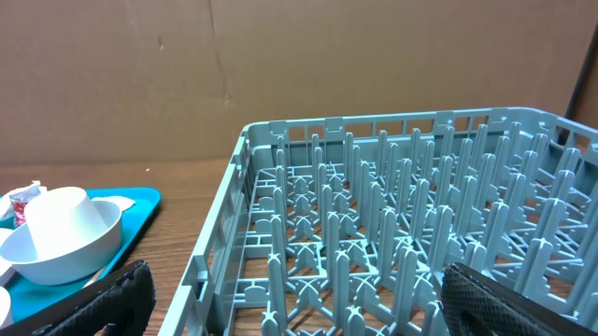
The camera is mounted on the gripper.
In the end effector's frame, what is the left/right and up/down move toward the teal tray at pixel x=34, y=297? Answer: 0.285 m to the left, 0.192 m down
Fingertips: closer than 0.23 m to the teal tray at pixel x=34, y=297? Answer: nope
